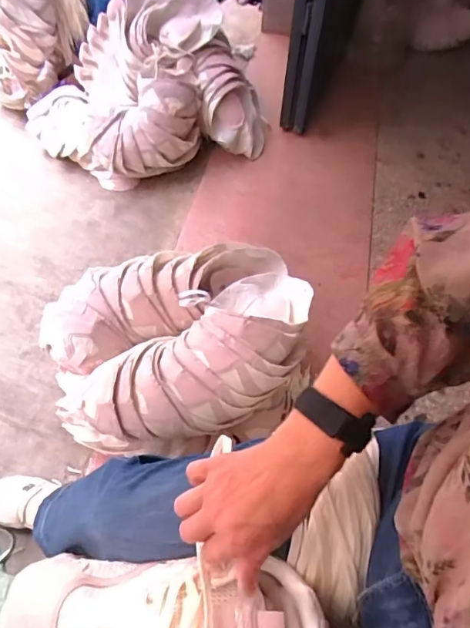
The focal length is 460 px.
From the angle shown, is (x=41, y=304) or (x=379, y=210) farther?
(x=379, y=210)

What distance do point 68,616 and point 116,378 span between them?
0.366 meters

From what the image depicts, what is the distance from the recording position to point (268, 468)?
13.88 inches

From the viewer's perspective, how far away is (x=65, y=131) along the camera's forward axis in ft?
4.286

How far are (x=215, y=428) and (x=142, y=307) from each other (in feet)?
0.783

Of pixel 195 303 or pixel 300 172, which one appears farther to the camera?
pixel 300 172

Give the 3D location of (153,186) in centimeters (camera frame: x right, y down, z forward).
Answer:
(-24.8, -39.1, 139.5)

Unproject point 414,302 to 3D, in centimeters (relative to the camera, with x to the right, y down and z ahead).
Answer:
(12.8, -0.8, 32.8)

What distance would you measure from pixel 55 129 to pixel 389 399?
1325mm

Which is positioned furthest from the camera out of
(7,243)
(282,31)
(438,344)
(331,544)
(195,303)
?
(282,31)

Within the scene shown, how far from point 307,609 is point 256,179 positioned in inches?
46.92

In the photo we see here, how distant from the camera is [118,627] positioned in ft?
1.225

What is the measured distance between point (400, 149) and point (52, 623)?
4.971ft

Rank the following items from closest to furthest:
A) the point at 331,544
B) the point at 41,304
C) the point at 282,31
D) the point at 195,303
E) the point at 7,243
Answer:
the point at 331,544, the point at 195,303, the point at 41,304, the point at 7,243, the point at 282,31

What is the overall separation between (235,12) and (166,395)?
7.436 ft

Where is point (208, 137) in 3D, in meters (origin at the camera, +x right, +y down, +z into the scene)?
(-0.082, -0.545, 1.403)

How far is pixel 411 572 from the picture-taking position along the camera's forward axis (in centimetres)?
30.8

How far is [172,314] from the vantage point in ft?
2.647

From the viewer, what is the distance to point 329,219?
131.4 centimetres

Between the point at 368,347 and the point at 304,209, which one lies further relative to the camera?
the point at 304,209

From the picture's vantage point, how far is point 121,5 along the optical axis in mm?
1217

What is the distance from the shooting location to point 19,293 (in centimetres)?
117.4

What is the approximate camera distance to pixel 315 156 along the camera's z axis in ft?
4.686
